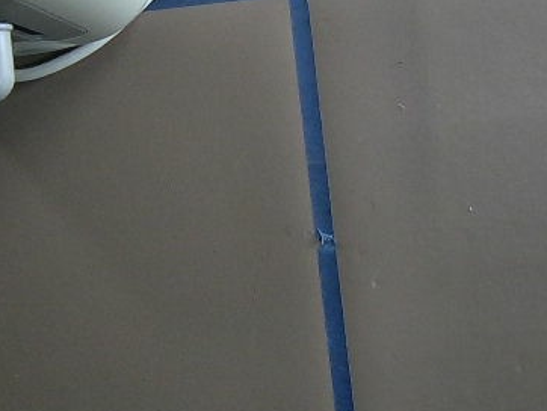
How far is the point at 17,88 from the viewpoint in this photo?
36.7 centimetres

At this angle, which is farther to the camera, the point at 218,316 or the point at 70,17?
the point at 218,316

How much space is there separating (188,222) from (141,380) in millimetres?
87

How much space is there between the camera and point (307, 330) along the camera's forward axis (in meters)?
0.375

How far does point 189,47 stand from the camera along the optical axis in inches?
14.24

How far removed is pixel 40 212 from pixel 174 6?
0.129 meters

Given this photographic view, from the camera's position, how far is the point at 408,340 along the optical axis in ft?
1.227

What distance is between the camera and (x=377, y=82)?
1.182 feet

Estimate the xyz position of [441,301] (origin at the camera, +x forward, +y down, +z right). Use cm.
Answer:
(37.1, 5.0, 8.8)

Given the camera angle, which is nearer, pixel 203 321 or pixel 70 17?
pixel 70 17

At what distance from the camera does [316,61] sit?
36.0cm

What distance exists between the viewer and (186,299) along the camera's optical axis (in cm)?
37.6

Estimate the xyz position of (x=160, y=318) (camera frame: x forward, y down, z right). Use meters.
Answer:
(0.377, 0.059, -0.059)

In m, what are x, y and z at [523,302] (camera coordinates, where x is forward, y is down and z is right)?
(0.370, 0.051, 0.130)

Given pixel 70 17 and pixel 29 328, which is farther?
pixel 29 328

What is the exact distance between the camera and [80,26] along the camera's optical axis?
302mm

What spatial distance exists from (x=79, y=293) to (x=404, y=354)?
0.174 meters

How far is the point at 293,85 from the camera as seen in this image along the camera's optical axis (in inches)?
14.25

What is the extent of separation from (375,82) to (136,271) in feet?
0.523

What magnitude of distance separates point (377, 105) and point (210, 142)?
8.9 cm

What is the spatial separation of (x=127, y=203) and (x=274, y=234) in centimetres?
7.9
